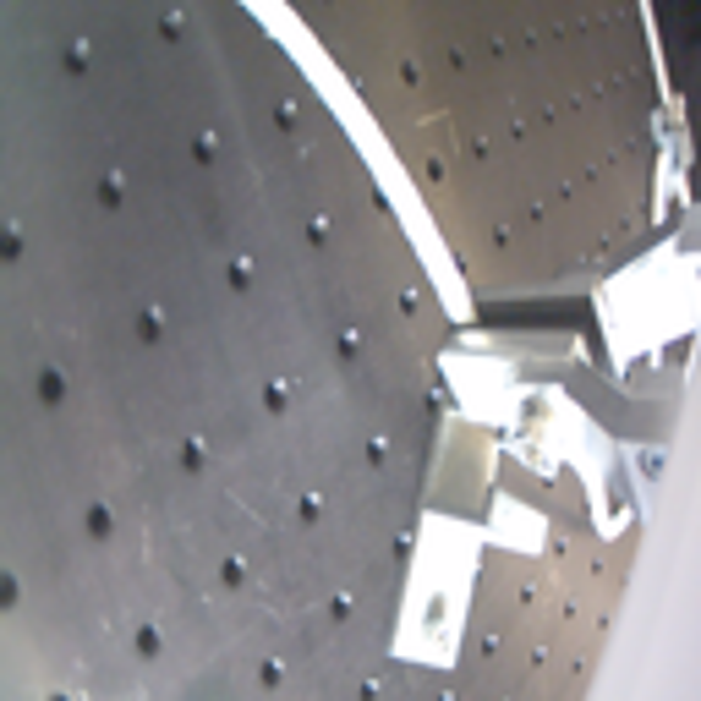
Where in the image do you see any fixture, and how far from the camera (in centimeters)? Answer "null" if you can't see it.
451,577, 18.1 cm

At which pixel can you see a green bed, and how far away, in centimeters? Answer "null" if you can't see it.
null

